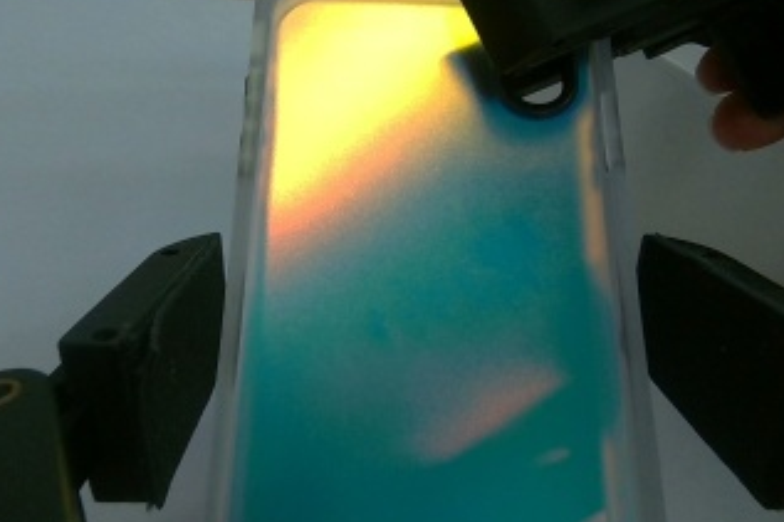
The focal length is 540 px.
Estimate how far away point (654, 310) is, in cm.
9.2
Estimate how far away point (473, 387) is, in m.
0.082
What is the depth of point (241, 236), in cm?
9.2
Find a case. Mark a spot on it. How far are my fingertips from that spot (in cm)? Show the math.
Where the fingertips would meet: at (421, 269), depth ≈ 11.2 cm
Case: at (434, 384), depth ≈ 8.2 cm
Ahead = object depth − fingertip depth = 8.2 − 11.2 = -3.0 cm
Right of the fingertips ≈ -0.1 cm
Down from the fingertips ≈ 1.7 cm
Distance = √(ahead² + right² + down²) = √((-3.0)² + (-0.1)² + 1.7²) = 3.4 cm
